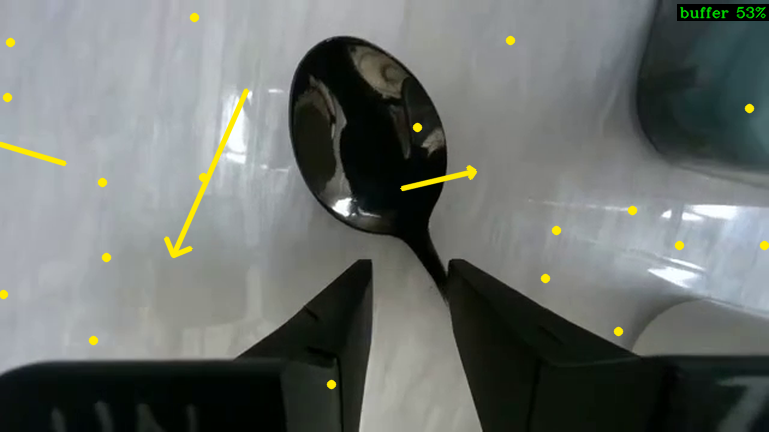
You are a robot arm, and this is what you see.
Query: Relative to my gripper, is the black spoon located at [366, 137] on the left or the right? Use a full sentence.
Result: The lateral correction needed for the black spoon located at [366, 137] is to the left.
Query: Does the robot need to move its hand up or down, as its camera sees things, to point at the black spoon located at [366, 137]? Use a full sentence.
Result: Going by the hand-eye camera, the hand must shift toward the black spoon located at [366, 137] up.
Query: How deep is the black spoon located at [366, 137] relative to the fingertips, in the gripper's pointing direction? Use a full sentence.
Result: The axial distance from the jaws to the black spoon located at [366, 137] is 0.017 m.
